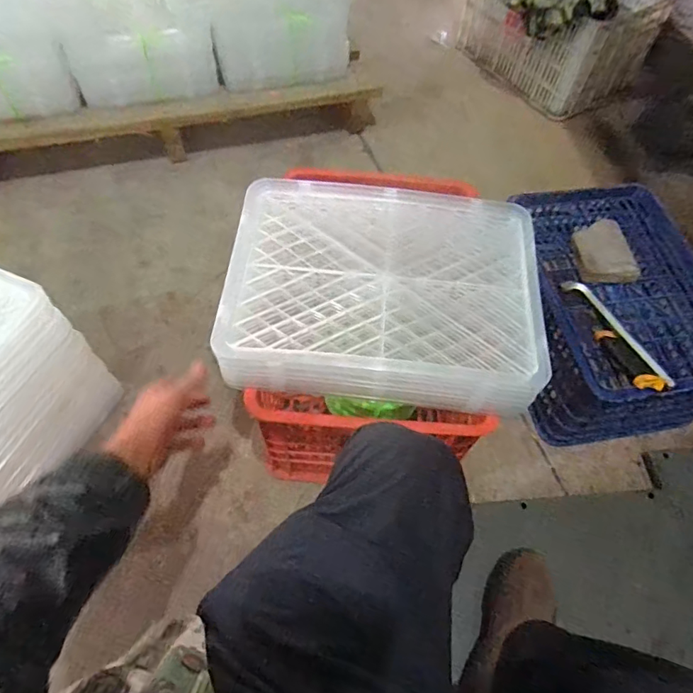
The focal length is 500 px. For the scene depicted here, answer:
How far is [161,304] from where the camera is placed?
3.454ft

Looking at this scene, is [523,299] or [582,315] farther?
[582,315]

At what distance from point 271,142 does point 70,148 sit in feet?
1.53

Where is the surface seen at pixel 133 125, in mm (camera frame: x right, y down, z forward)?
(-486, -500, 1166)

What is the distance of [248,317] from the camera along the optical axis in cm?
64.4

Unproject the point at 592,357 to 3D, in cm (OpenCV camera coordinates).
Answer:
(41.6, 2.0, 85.1)

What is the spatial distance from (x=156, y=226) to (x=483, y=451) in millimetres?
859

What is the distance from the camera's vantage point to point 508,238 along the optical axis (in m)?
0.72

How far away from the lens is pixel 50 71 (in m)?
1.06

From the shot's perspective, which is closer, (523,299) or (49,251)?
(523,299)

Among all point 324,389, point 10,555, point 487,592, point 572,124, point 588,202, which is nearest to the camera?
point 10,555

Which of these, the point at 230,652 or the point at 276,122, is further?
the point at 276,122

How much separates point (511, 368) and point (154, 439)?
42.2 cm

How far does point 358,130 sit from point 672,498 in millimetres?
1108

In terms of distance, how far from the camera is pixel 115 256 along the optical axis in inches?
43.73

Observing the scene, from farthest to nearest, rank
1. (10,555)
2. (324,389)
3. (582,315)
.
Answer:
(582,315) → (324,389) → (10,555)

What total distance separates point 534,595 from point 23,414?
31.64 inches

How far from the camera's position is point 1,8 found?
97.3cm

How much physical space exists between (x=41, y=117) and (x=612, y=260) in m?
1.21

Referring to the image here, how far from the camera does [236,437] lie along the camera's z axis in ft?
3.04

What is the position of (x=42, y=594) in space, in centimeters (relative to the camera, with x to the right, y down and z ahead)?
(-22.1, 18.1, 35.0)

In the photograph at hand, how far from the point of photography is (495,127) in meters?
1.47

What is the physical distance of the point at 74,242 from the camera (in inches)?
45.04
